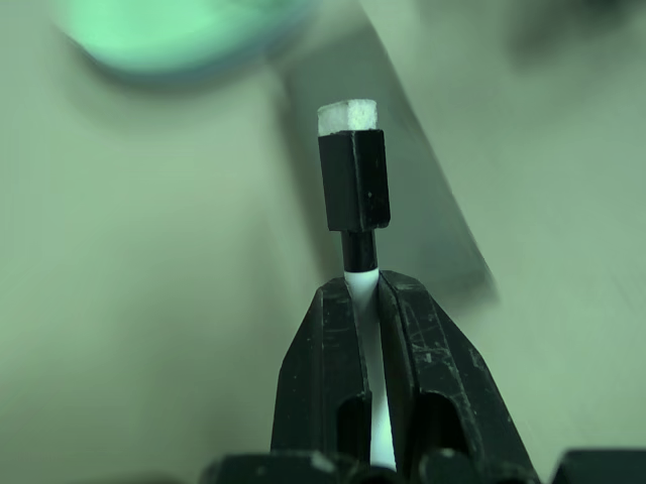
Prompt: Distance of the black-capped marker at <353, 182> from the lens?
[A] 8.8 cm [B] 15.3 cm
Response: [A] 8.8 cm

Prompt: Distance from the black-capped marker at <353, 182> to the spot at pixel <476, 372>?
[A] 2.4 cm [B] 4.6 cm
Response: [B] 4.6 cm

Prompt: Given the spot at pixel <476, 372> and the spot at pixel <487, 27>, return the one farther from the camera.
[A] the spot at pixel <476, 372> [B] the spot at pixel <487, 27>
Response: [B] the spot at pixel <487, 27>

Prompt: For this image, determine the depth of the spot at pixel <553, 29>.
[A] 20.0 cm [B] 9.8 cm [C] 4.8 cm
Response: [A] 20.0 cm

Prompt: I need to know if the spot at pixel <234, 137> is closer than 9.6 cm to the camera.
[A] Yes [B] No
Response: [B] No

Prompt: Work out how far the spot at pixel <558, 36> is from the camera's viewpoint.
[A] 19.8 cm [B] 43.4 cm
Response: [A] 19.8 cm

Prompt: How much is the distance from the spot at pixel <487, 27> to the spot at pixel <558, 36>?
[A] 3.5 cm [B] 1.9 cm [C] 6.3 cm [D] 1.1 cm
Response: [A] 3.5 cm

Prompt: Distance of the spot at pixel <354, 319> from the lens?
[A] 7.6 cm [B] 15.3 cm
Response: [A] 7.6 cm

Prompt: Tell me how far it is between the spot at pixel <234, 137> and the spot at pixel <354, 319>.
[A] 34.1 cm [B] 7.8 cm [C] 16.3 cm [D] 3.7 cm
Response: [C] 16.3 cm

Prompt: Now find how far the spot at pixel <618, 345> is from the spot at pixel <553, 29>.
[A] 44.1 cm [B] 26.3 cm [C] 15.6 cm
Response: [C] 15.6 cm

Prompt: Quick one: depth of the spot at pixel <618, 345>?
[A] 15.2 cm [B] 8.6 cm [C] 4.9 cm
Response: [A] 15.2 cm

